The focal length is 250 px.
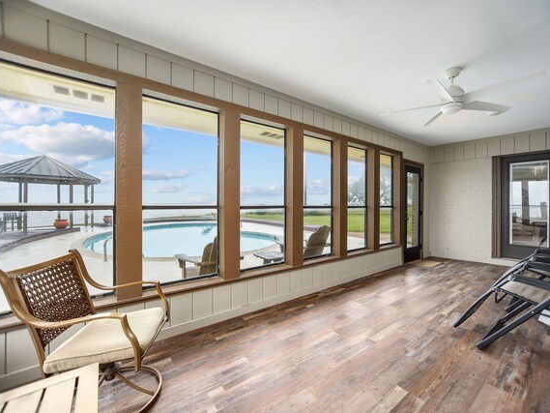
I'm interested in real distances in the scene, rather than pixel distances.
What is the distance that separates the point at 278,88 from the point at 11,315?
3.26 metres

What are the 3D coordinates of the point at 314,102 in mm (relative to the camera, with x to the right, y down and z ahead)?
(574, -1497, 3525)

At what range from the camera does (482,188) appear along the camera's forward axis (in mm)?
5346

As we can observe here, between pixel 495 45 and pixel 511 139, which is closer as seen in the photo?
pixel 495 45

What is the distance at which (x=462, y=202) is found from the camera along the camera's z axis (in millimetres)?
5649

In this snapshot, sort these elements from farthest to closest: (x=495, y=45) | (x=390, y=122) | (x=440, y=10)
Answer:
(x=390, y=122), (x=495, y=45), (x=440, y=10)

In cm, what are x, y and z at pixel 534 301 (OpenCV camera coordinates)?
(222, 81, 205)

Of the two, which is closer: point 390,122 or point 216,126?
point 216,126

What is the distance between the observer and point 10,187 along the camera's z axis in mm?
1890

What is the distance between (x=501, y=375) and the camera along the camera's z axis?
1795 millimetres

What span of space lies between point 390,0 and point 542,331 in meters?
3.37

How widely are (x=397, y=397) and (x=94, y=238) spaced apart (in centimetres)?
270

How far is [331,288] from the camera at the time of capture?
3.76 meters

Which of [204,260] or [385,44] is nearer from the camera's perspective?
[385,44]

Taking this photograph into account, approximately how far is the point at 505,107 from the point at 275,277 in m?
3.29

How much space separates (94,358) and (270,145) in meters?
2.86

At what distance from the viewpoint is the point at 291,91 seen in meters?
3.19

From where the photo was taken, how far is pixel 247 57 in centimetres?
243

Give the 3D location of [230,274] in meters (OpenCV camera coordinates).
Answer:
(-0.50, 0.76, 2.79)

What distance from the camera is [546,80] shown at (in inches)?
108

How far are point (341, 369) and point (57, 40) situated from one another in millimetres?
3363

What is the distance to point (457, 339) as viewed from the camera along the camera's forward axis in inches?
90.3

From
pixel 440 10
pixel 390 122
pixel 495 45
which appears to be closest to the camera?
pixel 440 10
